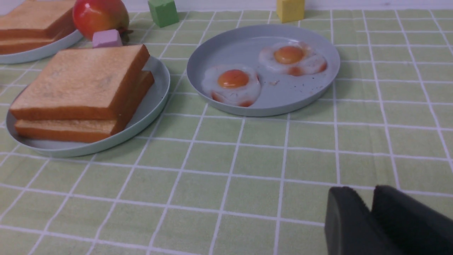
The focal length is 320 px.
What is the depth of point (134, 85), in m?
0.37
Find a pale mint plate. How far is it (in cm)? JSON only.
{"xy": [55, 149], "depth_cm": 34.0}
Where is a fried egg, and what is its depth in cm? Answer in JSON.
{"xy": [230, 83], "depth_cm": 38.4}
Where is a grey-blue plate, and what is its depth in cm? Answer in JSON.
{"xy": [235, 46], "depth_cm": 45.7}
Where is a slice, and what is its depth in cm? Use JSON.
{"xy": [84, 131], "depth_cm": 33.1}
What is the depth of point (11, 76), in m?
0.46
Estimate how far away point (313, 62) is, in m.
0.40
